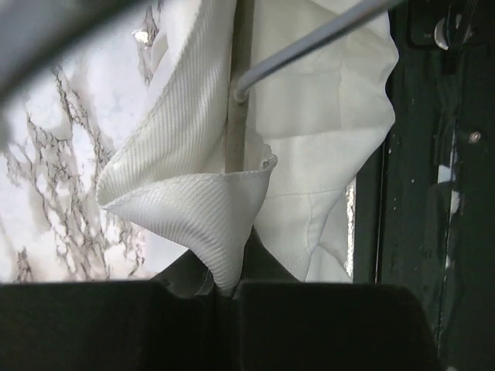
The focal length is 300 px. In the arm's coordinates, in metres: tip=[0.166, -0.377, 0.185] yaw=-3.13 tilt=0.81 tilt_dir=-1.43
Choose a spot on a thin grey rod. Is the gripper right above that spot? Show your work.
Thin grey rod: pixel (309, 42)
Going straight down, the gripper lands at: (265, 195)
Error right in the picture ≈ 0.036 m
Error up in the picture ≈ 0.101 m
Picture right, in the arm's axes = (cos(yaw), sin(yaw)) = (cos(-3.13), sin(-3.13)) = (-1.000, -0.012)
Picture up, in the arm's axes = (-sin(yaw), cos(yaw)) = (0.012, -1.000)
Move = error right · picture right + error up · picture up = 0.036 · (-1.000, -0.012) + 0.101 · (0.012, -1.000) = (-0.035, -0.101) m
Target = tip + move = (0.166, -0.377) + (-0.035, -0.101) = (0.131, -0.478) m
Distance to move = √((-0.035)² + (-0.101)²) = 0.107 m
Lined up (within 0.02 m)? 0.107 ≥ 0.02, so no
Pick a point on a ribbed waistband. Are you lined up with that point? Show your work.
Ribbed waistband: pixel (201, 201)
Going straight down, the gripper lands at: (265, 195)
Error right in the picture ≈ 0.003 m
Error up in the picture ≈ 0.021 m
Picture right, in the arm's axes = (cos(yaw), sin(yaw)) = (cos(-3.13), sin(-3.13)) = (-1.000, -0.012)
Picture up, in the arm's axes = (-sin(yaw), cos(yaw)) = (0.012, -1.000)
Move = error right · picture right + error up · picture up = 0.003 · (-1.000, -0.012) + 0.021 · (0.012, -1.000) = (-0.003, -0.021) m
Target = tip + move = (0.166, -0.377) + (-0.003, -0.021) = (0.163, -0.398) m
Distance to move = √((-0.003)² + (-0.021)²) = 0.021 m
Lined up (within 0.02 m)? 0.021 ≥ 0.02, so no
